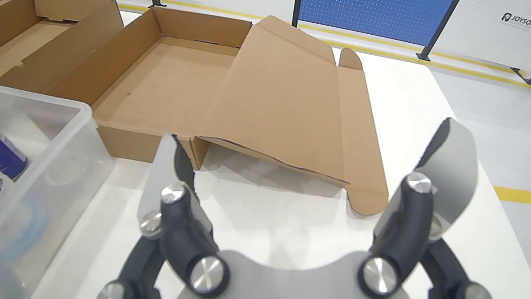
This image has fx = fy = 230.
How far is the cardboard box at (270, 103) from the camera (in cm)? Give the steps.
Actual span ~ 48.0 cm
Endpoints: (84, 60), (374, 128)
Span in pixels = sqrt((374 - 84)**2 + (128 - 60)**2) = 298 px
Depth = focal length * actual span / span in pixels = 230 * 48.0 / 298 = 37.0 cm
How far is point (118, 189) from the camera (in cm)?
26.5
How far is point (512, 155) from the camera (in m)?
1.57
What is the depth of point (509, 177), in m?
1.42
